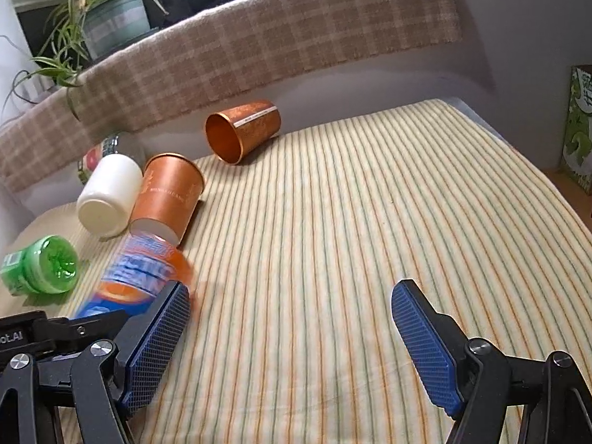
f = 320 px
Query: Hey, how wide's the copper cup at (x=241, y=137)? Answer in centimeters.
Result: approximately 5.7 centimeters
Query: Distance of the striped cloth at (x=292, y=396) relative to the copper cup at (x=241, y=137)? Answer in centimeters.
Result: approximately 28.3 centimeters
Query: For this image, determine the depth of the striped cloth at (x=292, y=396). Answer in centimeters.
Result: approximately 15.8 centimeters
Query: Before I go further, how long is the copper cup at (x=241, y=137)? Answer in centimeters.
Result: approximately 10.1 centimeters
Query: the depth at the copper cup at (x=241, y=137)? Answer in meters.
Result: approximately 0.362 meters
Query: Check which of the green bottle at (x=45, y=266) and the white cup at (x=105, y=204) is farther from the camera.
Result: the white cup
